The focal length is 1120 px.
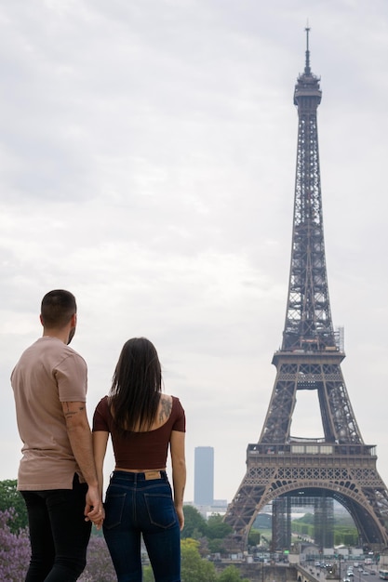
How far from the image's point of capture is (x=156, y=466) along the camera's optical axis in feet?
25.3

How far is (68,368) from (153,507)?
1.11 meters

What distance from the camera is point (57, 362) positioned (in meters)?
7.65

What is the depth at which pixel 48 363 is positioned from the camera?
7668 mm

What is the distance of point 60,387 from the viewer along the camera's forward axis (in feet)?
24.9

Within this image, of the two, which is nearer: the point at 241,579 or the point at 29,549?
the point at 29,549

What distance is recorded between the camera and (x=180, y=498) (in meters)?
8.11

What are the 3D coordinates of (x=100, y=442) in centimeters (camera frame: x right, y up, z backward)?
(-66, -106, -786)

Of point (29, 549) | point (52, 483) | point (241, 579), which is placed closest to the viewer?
point (52, 483)

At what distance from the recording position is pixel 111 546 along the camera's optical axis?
7637 millimetres

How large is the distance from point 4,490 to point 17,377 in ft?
133

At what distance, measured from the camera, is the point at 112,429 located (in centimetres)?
782

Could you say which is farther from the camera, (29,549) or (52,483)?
(29,549)

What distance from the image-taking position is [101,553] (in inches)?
1756

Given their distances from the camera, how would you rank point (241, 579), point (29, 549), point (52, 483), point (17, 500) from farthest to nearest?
point (241, 579) → point (17, 500) → point (29, 549) → point (52, 483)

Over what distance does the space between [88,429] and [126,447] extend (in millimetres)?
305

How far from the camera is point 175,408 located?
7883 millimetres

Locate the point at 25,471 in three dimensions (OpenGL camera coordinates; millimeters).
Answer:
(-1148, -1233, -7625)

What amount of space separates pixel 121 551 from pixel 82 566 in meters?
0.29

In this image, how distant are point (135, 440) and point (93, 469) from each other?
371 mm

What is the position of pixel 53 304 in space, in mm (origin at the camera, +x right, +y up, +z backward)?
(-994, -95, -7914)

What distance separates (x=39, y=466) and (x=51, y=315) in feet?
3.52

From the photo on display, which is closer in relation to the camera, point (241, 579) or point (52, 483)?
point (52, 483)
